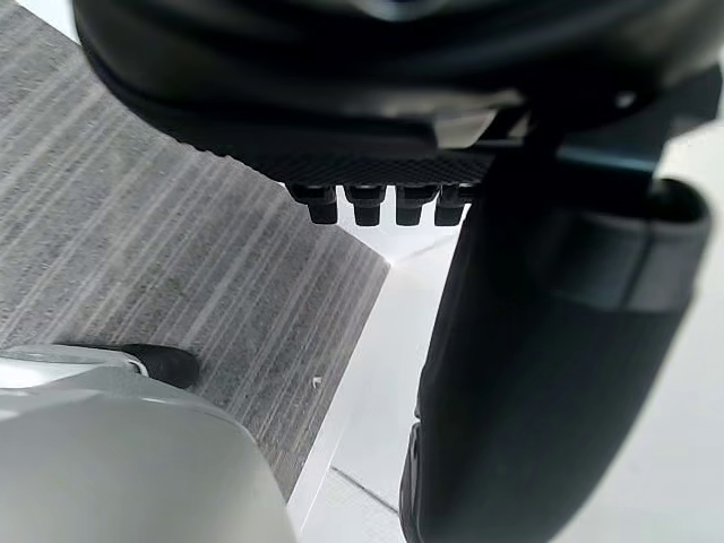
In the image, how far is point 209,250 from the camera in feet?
1.949

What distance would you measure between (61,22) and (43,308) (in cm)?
45.6

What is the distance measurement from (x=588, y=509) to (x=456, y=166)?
0.290 m

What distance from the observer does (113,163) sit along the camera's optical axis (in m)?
0.538

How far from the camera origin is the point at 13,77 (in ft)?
1.589

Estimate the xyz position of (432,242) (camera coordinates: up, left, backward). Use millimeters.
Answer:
(88, -104, -652)

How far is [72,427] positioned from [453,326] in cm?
17.3

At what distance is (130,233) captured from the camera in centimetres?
53.7

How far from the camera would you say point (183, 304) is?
0.562 m

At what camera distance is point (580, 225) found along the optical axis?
0.144 ft

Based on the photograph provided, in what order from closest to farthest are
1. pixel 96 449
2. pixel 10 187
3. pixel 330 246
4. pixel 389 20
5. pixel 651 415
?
pixel 389 20, pixel 96 449, pixel 651 415, pixel 10 187, pixel 330 246

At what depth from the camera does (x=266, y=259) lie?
64.3 cm

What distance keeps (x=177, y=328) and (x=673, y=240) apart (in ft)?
2.071

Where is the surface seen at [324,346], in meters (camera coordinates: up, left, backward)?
(-0.118, 0.110, -0.678)

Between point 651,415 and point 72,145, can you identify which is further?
point 72,145

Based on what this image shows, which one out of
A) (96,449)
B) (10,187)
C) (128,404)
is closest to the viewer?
(96,449)

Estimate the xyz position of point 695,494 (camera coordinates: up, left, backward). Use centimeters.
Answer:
(-12.5, -19.1, -20.1)

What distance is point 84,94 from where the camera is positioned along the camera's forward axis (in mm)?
531

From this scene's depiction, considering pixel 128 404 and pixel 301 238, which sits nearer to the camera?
pixel 128 404

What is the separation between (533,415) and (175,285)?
0.621 metres

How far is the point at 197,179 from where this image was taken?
600 mm

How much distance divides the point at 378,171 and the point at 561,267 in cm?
3.7
